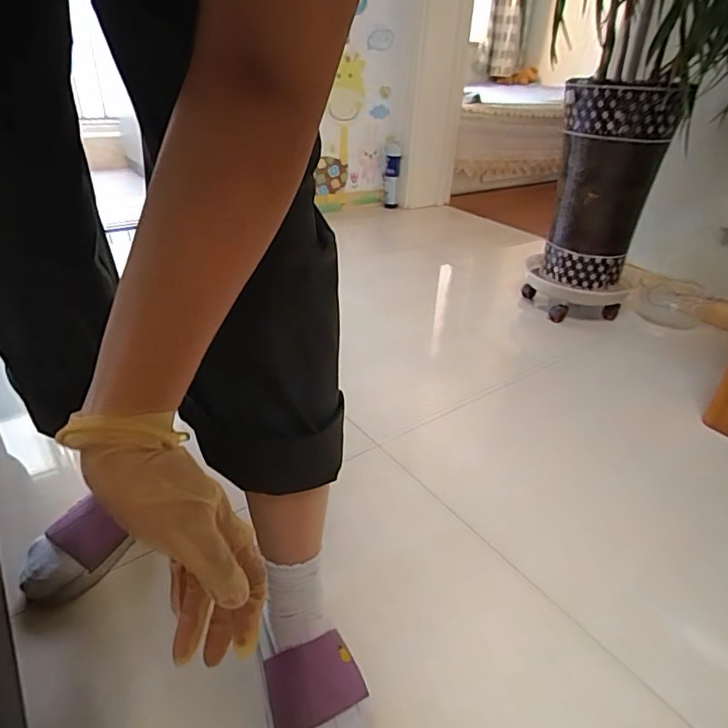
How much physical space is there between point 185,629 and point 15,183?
1.275 ft

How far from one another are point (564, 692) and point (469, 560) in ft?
0.686

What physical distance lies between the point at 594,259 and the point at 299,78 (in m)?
1.287

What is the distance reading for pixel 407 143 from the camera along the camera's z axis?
2279 millimetres

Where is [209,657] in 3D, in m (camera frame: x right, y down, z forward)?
(-0.097, 0.183, 0.316)

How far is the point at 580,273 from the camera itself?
55.27 inches

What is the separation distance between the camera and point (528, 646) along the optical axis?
0.622 meters

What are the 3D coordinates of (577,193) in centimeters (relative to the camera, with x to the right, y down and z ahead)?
(56.7, -45.2, 134.1)

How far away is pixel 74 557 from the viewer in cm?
66.7

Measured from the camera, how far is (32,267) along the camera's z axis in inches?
18.20

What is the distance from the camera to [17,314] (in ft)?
1.525

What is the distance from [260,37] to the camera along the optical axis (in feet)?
0.913

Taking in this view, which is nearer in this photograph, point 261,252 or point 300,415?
point 261,252

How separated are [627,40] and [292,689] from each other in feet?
4.860

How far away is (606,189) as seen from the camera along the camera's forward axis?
1372 millimetres

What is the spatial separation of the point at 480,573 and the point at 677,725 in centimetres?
26.3

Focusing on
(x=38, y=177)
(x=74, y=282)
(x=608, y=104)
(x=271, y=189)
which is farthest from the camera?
(x=608, y=104)

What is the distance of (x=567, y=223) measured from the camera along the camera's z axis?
1.380m

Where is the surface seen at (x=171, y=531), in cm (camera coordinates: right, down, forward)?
(-9.9, 8.6, 26.0)

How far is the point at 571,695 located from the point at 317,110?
0.633 metres

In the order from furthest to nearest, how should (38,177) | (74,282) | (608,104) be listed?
(608,104), (74,282), (38,177)

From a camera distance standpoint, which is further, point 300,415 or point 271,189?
point 300,415

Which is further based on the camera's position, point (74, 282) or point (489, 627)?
point (489, 627)
